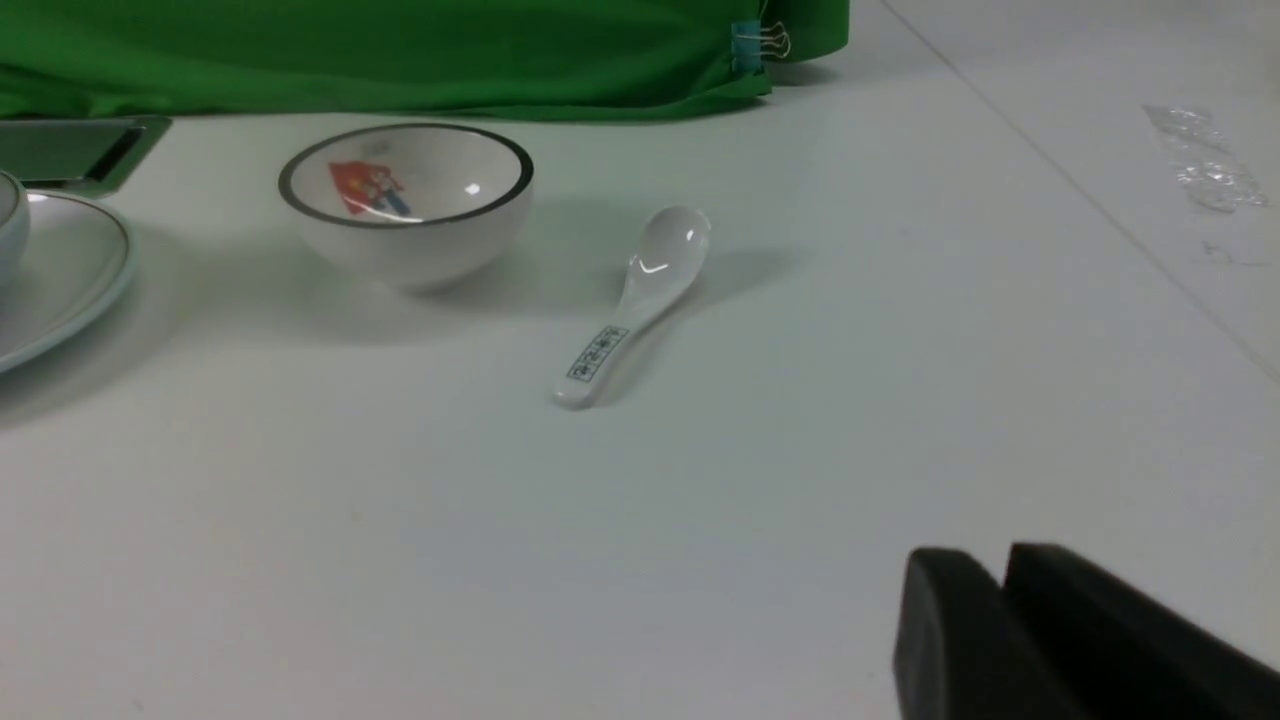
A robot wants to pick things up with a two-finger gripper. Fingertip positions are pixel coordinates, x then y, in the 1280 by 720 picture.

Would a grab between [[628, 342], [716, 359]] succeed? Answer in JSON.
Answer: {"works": false, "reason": "finger_hits_object"}

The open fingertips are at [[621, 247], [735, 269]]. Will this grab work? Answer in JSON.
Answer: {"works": true}

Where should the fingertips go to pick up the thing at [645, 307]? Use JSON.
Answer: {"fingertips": [[586, 320], [667, 341]]}

